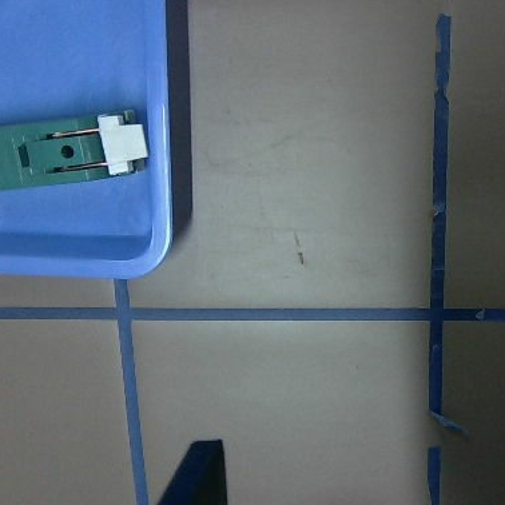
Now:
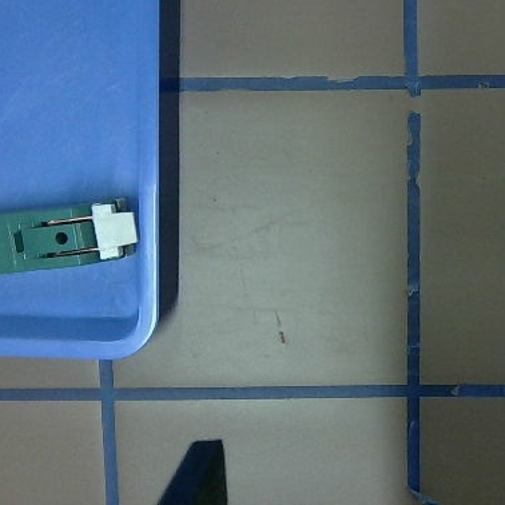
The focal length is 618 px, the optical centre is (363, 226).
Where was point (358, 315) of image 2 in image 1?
[380, 236]
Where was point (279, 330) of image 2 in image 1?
[298, 251]
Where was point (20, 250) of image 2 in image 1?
[26, 164]
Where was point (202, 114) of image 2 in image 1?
[212, 17]
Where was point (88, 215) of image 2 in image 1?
[95, 127]
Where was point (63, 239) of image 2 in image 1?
[69, 153]
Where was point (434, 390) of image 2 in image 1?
[458, 314]
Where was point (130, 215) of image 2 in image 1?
[139, 128]
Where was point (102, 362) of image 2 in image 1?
[117, 282]
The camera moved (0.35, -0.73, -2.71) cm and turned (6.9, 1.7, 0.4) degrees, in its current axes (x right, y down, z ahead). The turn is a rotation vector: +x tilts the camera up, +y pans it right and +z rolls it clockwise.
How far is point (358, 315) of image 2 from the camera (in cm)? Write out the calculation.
In image 1: (380, 236)
Lens distortion: small
With the camera's turn undone = (380, 236) rotated by (-6.9, -1.7, -0.4) degrees = (362, 311)
Disparity in x = 362 − 358 = 4 px, too small to triangulate
Estimated depth ≈ 48.0 cm
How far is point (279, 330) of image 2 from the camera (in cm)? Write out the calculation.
In image 1: (298, 251)
Lens distortion: small
With the camera's turn undone = (298, 251) rotated by (-6.9, -1.7, -0.4) degrees = (279, 327)
Disparity in y = 327 − 330 = -3 px, too small to triangulate
Estimated depth ≈ 48.1 cm
